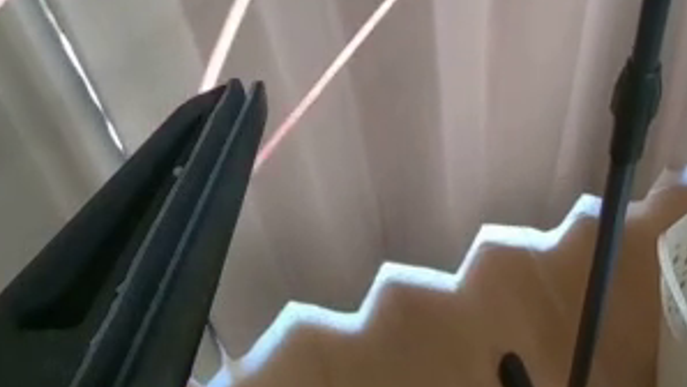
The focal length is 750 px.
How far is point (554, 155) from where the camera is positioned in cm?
124.7

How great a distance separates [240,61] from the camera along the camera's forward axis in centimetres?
92.8

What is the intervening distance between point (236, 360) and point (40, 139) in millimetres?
569

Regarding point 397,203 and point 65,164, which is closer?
point 65,164

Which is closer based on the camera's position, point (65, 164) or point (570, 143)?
point (65, 164)

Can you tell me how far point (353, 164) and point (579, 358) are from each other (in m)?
0.465

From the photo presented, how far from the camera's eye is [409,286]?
1426 mm

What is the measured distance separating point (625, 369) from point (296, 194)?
24.91 inches

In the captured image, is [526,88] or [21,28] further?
[526,88]

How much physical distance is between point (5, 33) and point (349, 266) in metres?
0.662

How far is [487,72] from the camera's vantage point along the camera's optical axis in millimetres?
1115

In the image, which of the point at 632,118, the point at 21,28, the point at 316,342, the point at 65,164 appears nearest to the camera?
the point at 632,118

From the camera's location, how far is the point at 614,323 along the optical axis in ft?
4.306

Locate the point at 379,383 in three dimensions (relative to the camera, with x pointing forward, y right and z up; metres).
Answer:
(1.315, 0.064, -0.317)

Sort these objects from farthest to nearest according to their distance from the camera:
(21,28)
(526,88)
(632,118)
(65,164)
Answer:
(526,88) → (65,164) → (21,28) → (632,118)

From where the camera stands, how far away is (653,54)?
49.7 cm

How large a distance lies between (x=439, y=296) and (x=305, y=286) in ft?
0.805

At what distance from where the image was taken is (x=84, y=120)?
88.5 cm

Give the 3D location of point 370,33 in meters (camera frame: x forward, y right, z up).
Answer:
(0.979, 0.035, 0.208)

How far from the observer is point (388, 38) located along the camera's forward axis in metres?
0.983

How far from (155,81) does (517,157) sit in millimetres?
627

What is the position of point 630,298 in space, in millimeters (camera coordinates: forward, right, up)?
(1341, 520, -192)

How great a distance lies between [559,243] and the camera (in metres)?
1.436
